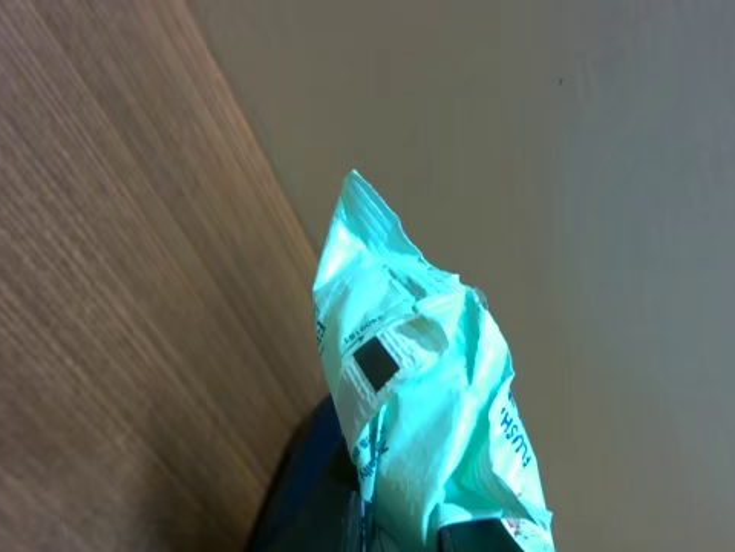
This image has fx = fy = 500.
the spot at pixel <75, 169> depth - 164 mm
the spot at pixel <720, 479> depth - 337 mm
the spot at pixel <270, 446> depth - 219 mm
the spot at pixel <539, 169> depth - 257 mm
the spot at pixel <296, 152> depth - 280 mm
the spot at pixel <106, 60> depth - 188 mm
